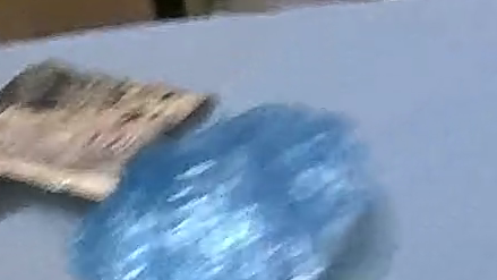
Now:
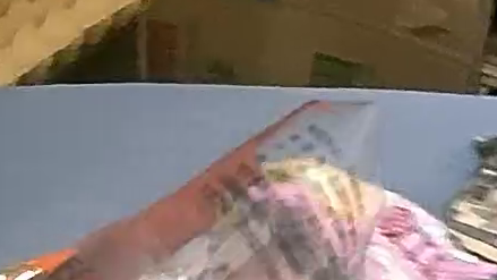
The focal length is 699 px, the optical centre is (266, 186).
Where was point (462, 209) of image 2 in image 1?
out of view
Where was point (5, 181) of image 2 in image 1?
out of view
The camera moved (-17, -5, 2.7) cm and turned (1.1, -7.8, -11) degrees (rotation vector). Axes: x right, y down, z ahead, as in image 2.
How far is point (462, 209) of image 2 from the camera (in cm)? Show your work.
In image 1: out of view, so can't triangulate
Depth by eye ≈ 29.1 cm
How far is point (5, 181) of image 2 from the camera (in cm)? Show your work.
In image 1: out of view, so can't triangulate
Depth by eye ≈ 34.4 cm
